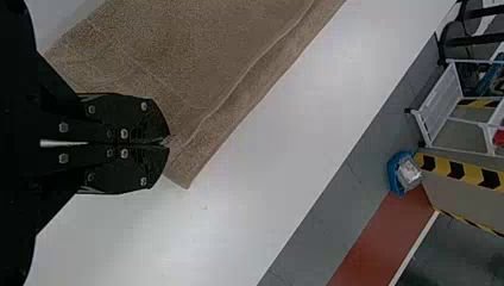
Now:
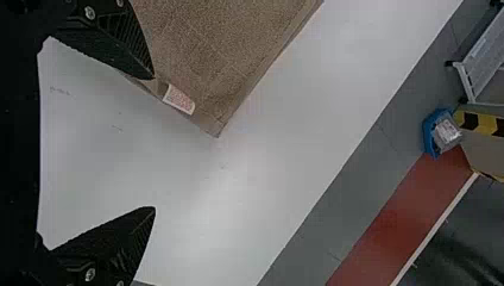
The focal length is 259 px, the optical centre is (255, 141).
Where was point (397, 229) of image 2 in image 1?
[367, 267]
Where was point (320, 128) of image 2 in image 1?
[290, 175]
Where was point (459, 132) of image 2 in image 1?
[420, 173]
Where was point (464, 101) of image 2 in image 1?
[422, 145]
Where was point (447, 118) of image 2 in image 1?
[409, 160]
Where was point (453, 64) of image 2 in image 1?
[411, 112]
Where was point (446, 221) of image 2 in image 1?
[413, 258]
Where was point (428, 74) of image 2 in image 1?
[390, 119]
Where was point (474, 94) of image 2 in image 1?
[430, 139]
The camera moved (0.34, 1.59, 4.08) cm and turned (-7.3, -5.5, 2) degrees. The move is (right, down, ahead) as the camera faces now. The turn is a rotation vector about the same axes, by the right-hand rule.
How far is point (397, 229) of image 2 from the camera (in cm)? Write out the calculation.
In image 1: (367, 267)
Lens distortion: small
Without the rotation = (367, 267) rotated by (7.3, 5.5, -2) degrees = (395, 229)
Parallax in x = 395 - 397 = -2 px, too small to triangulate
Depth by eye ~ 209.3 cm
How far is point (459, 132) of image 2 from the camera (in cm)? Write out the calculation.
In image 1: (420, 173)
Lens distortion: small
Without the rotation = (420, 173) rotated by (7.3, 5.5, -2) degrees = (457, 134)
Parallax in x = 457 - 459 = -2 px, too small to triangulate
Depth by eye ~ 174.7 cm
